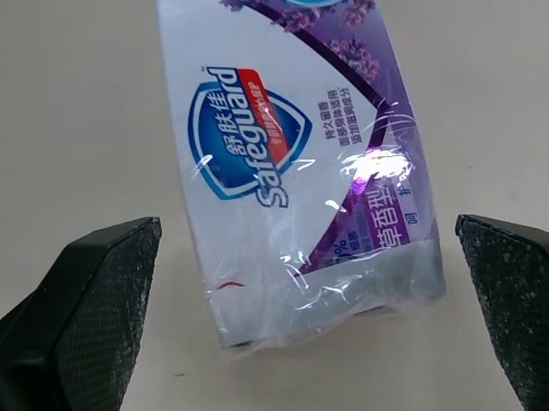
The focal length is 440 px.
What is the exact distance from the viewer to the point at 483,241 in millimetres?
90

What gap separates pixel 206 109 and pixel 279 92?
1.8cm

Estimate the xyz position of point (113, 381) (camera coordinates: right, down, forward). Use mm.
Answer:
(-27, 30, 74)

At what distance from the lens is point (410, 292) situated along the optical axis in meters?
0.096

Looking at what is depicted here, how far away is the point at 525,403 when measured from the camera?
77 millimetres

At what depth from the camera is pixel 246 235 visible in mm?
94

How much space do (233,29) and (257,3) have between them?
0.011 meters

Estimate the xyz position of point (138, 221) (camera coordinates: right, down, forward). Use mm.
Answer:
(-30, 4, 95)

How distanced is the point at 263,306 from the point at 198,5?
0.263 feet

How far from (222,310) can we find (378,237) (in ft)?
0.121

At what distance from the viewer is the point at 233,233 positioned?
0.307 ft

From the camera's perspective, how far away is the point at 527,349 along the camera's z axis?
0.252 feet

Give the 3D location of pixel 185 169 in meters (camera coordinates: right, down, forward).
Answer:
(-0.020, -0.008, 0.097)

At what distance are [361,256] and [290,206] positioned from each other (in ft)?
0.061

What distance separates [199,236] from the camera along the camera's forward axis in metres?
0.093

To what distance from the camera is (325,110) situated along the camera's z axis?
0.104 metres

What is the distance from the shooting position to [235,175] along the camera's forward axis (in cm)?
9.7

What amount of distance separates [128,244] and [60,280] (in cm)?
1.8
